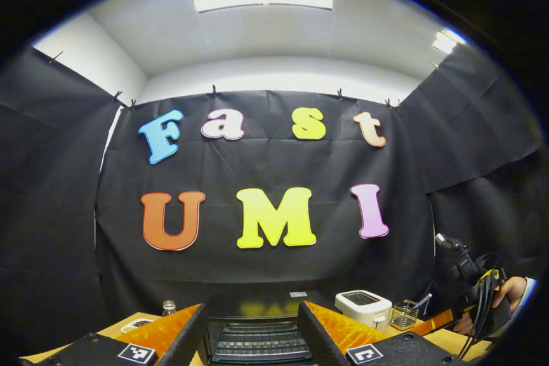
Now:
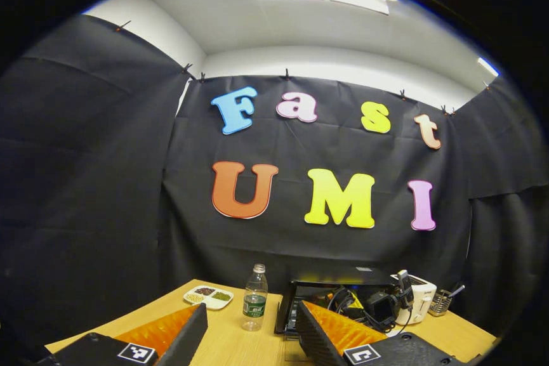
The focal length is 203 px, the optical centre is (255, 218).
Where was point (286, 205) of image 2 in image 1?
[217, 232]
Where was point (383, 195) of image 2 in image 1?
[323, 206]
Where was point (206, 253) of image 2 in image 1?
[144, 287]
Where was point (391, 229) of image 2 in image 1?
[337, 242]
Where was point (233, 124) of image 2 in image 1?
[159, 151]
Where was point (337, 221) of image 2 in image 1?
[273, 242]
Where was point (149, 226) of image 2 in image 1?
[89, 264]
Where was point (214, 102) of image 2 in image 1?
[141, 130]
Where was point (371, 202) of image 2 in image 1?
[310, 216]
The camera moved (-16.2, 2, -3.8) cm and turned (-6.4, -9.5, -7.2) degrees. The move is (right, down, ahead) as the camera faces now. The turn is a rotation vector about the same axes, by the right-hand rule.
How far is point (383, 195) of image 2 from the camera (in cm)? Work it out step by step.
Same point in image 1: (323, 206)
Lens distortion: too large to triangulate
Depth ≈ 80.8 cm
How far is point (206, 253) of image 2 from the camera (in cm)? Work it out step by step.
Same point in image 1: (144, 287)
Lens distortion: too large to triangulate
Depth ≈ 90.9 cm
